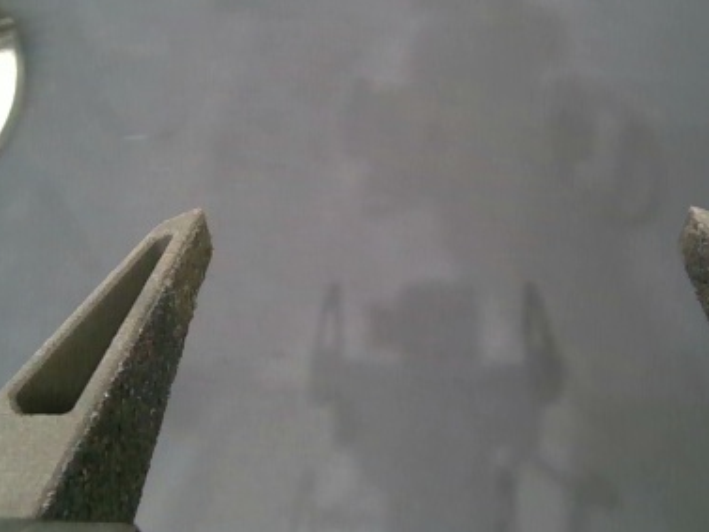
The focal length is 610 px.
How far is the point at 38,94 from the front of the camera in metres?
0.349

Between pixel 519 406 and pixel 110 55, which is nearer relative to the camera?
pixel 519 406

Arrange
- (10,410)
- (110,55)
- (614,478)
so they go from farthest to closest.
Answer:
(110,55) → (614,478) → (10,410)

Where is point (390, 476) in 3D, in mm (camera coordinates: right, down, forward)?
(20, 113, 328)

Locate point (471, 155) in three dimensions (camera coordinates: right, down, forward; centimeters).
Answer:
(6.4, -6.0, 32.7)

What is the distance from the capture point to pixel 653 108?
319 mm

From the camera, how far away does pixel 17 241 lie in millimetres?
349

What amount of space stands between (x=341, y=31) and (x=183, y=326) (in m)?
0.262

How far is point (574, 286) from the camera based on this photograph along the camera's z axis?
0.321 m

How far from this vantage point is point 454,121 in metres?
0.328

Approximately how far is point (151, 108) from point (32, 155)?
0.236 feet

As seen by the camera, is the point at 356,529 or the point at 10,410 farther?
the point at 356,529

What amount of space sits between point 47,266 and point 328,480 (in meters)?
0.194

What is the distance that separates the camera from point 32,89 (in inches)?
13.75

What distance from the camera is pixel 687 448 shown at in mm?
315

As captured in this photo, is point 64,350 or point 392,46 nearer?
point 64,350

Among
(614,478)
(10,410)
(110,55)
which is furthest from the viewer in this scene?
(110,55)

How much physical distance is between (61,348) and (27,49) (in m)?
0.324

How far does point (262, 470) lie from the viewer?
334mm

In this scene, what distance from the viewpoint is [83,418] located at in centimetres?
7.8

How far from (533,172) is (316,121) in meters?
0.121

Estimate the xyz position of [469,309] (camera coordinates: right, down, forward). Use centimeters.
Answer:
(6.2, 2.3, 32.6)

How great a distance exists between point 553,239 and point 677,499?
6.01 inches
